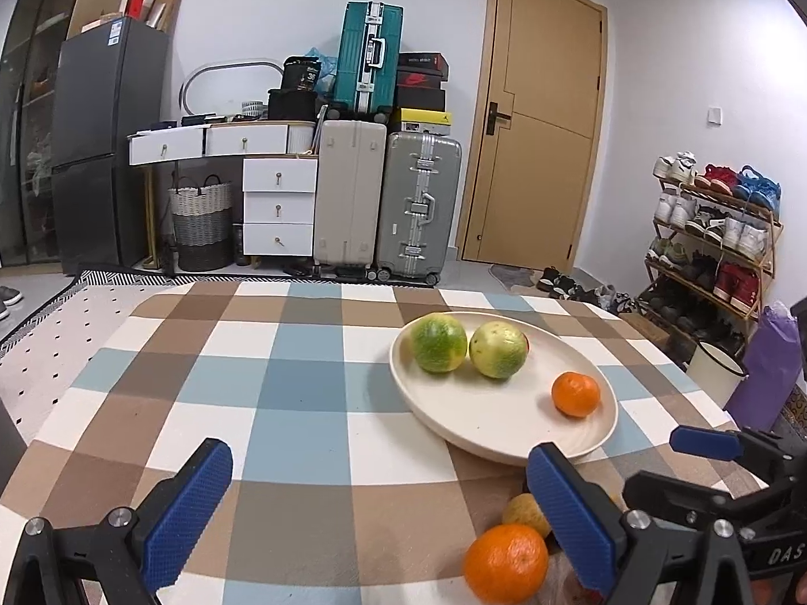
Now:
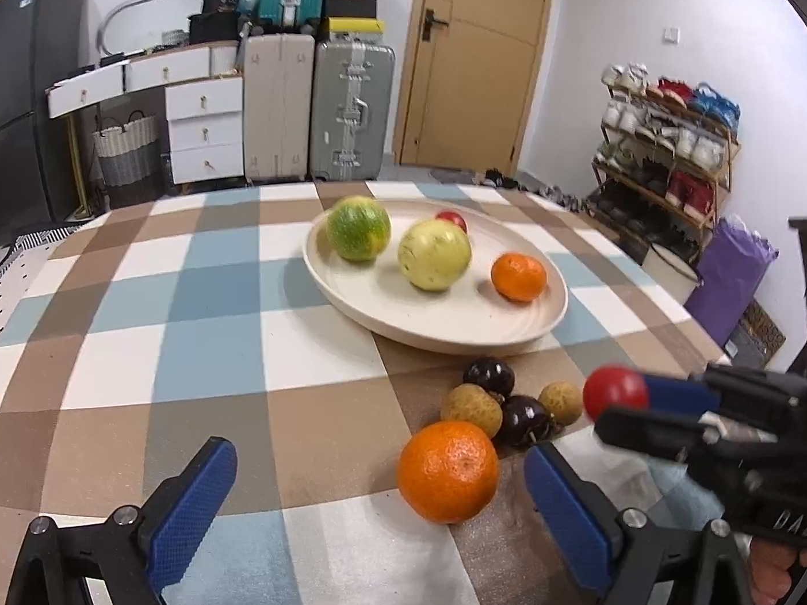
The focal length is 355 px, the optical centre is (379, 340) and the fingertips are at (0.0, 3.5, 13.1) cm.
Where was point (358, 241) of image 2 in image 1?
[439, 356]
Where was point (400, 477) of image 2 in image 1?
[466, 567]
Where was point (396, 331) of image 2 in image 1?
[467, 443]
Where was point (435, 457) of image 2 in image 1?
[500, 553]
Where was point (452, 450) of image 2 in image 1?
[514, 548]
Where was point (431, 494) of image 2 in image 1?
[492, 582]
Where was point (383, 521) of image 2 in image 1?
[445, 602]
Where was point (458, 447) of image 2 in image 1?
[519, 546]
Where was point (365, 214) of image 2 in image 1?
[446, 331]
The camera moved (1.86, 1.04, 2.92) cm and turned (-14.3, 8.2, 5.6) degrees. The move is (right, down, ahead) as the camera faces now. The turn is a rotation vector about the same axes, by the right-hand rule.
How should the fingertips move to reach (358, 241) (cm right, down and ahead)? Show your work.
Same point in image 1: (439, 356)
Lens distortion: small
Without the rotation = (439, 356) rotated by (14.3, -8.2, -5.6) degrees = (385, 263)
Shift in x = 385 − 358 = 27 px
Pixels from centre = 385 − 379 = 6 px
Depth = (focal length × move right − pixels from centre × move ahead) ÷ shift = (355 × 1.86 − 6 × 2.92) ÷ 27 = (660.3 − 17.52) ÷ 27 = 642.78 ÷ 27 = 23.8 cm
Right of the camera ≈ -1.4 cm
Down from the camera ≈ -6.8 cm
Offset = (right, down, depth) − fingertips = (-1.4, -6.8, 23.8) − (0.0, 3.5, 13.1) = (-1.4, -10.3, 10.7) cm
Between the fingers? no
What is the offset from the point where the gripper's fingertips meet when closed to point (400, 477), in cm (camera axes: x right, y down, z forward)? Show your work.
Same point in image 1: (466, 567)
Lens distortion: too large to triangulate
Depth by eye ≈ 12.7 cm
Right of the camera ≈ 0.8 cm
Down from the camera ≈ 5.2 cm
Offset = (right, down, depth) − fingertips = (0.8, 5.2, 12.7) − (0.0, 3.5, 13.1) = (0.8, 1.7, -0.4) cm
Between the fingers? maybe
